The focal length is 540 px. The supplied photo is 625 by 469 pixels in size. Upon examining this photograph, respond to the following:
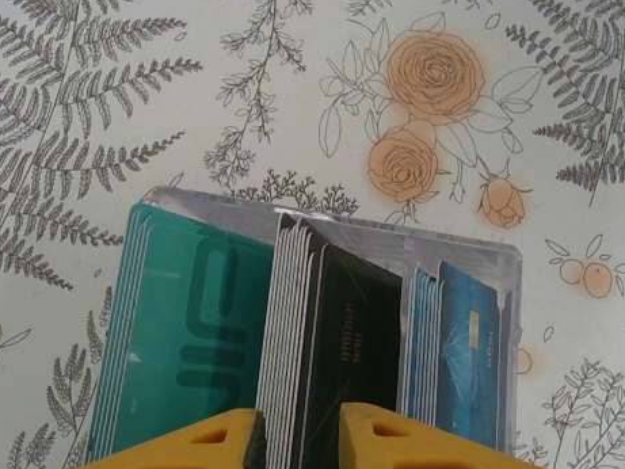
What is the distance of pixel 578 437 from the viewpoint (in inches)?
7.38

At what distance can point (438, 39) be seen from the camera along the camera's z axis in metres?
0.217

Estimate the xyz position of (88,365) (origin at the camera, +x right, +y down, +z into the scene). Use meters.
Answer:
(-0.076, 0.045, 0.178)

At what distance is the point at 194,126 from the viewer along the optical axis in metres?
0.200

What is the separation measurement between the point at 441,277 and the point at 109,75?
0.146 m

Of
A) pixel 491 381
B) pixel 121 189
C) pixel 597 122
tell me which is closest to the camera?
pixel 491 381

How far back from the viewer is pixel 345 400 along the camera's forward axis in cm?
13.3

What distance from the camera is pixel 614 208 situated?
0.681 feet

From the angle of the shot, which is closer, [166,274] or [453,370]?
[166,274]

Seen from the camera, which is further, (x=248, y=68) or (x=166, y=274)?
(x=248, y=68)

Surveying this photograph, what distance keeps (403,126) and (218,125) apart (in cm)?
7.1

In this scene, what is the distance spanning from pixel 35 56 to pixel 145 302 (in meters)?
0.137

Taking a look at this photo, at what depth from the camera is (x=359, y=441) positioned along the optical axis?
3.00 inches

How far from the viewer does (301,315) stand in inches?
4.79

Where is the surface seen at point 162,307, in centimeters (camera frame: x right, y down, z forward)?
(-3.4, 1.7, 12.1)

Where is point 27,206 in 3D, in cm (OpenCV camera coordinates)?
(-10.3, -1.0, 18.8)

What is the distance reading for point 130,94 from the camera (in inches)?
7.90

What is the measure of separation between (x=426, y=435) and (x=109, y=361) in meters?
0.070

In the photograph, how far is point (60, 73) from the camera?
20.0 centimetres

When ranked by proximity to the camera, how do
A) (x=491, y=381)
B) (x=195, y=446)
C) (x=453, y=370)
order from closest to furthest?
1. (x=195, y=446)
2. (x=453, y=370)
3. (x=491, y=381)

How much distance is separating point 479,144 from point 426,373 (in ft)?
0.349

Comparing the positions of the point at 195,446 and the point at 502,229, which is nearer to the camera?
the point at 195,446
